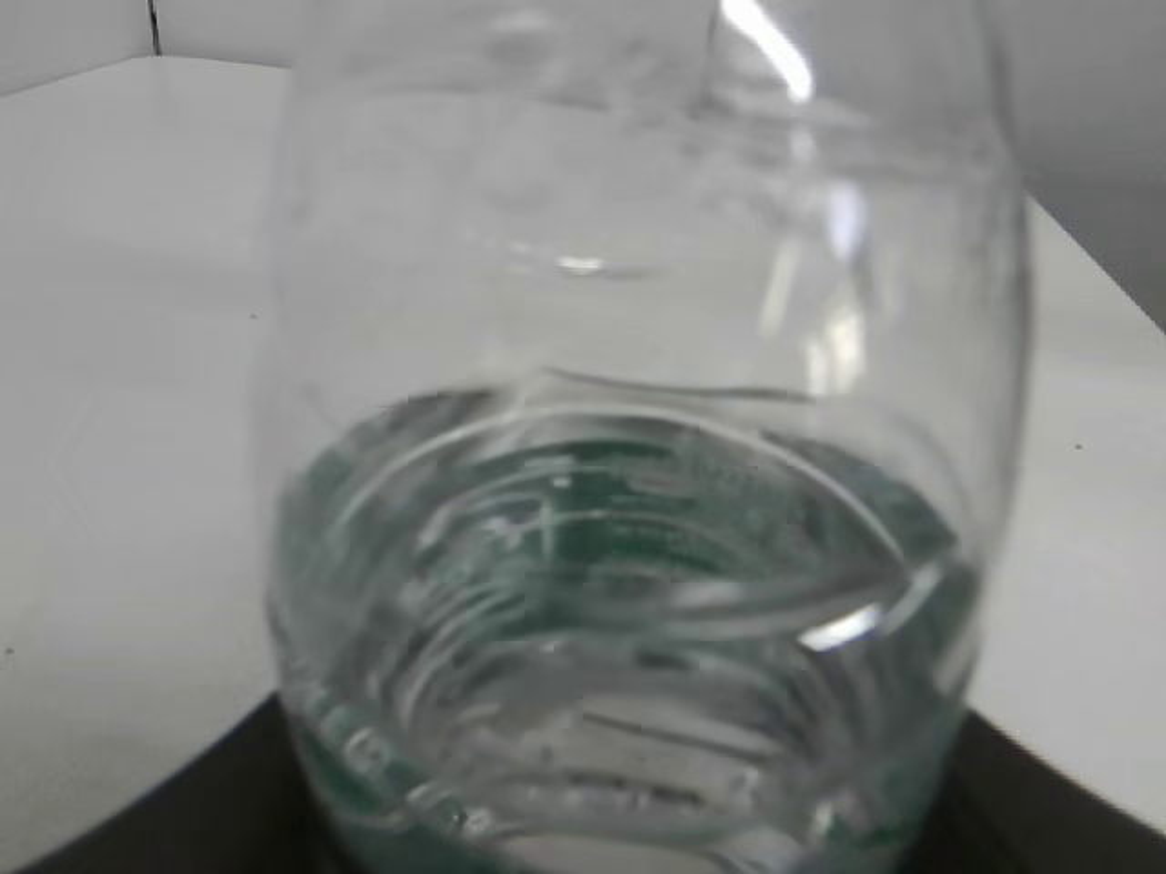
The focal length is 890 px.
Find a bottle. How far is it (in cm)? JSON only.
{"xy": [642, 392], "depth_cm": 29.0}
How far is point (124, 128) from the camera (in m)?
0.522
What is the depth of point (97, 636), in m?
0.190
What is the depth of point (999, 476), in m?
0.274
